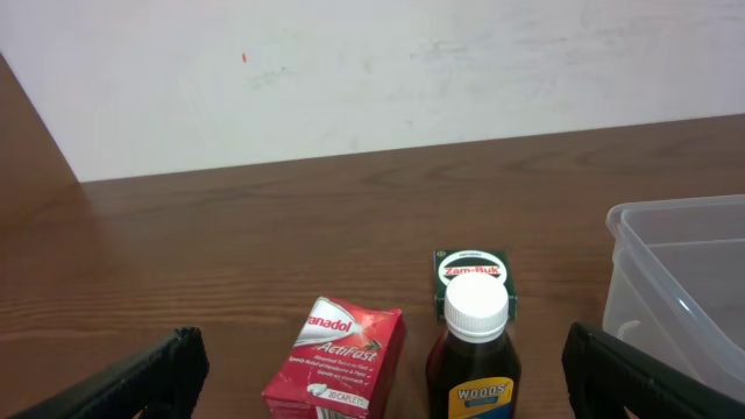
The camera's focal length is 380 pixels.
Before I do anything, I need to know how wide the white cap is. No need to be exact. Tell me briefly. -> I'd estimate 29 mm.
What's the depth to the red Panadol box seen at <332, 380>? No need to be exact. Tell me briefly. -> Looks like 236 mm.
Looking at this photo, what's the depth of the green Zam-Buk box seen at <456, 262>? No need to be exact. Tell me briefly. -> Its depth is about 329 mm.
